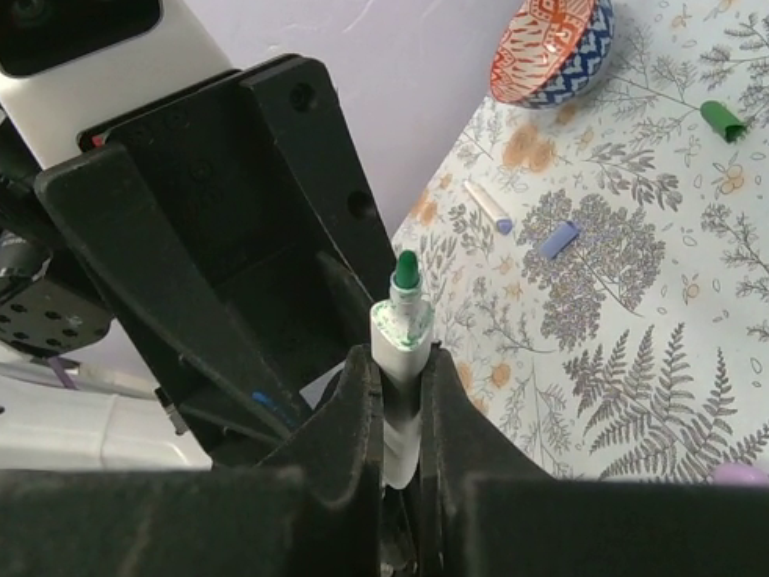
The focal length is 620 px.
### From the camera's viewpoint, would 'go left of the lilac cap at (558, 235)' be a good hint for finding the green cap at (721, 118)?
no

### Going from the top of the image toward the bottom, which do you get to later: the lilac cap at (558, 235) or the green cap at (721, 118)?
the lilac cap

### Pushing the lilac cap at (558, 235) in a straight line until it touches the green cap at (721, 118): which way does the lilac cap at (558, 235) travel in the camera's view, right or left?
right

### If the items were numbered upward starting from the bottom of the picture, which of the lilac cap at (558, 235) or the green cap at (721, 118) gets the smaller number?
the lilac cap

